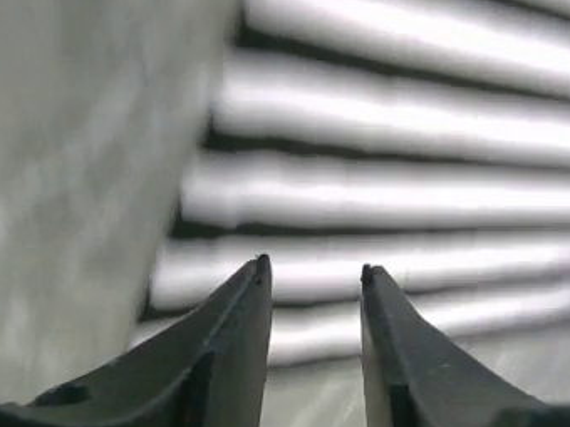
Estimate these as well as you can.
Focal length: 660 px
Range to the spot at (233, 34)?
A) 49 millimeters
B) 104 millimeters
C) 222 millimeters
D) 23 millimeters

C

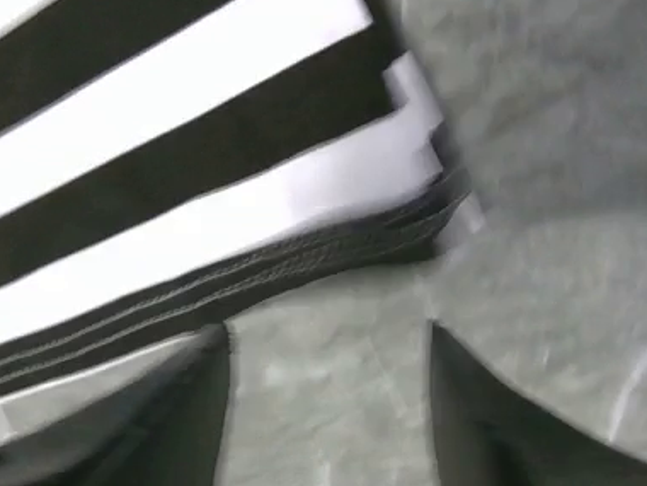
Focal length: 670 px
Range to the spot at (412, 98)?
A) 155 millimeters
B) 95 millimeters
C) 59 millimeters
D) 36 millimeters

A

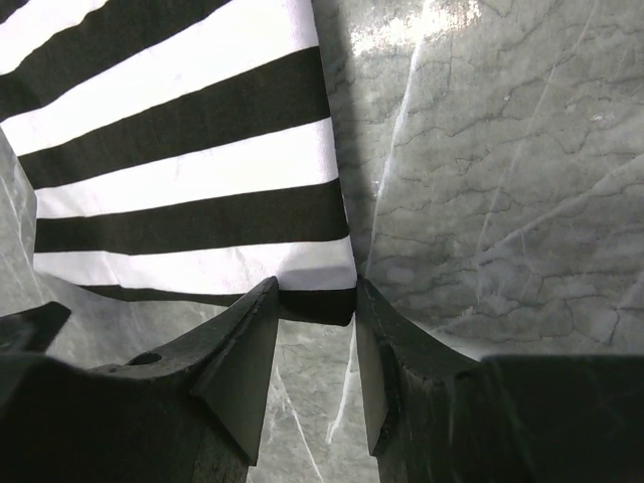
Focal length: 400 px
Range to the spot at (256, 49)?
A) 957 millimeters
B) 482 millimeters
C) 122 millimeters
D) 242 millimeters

C

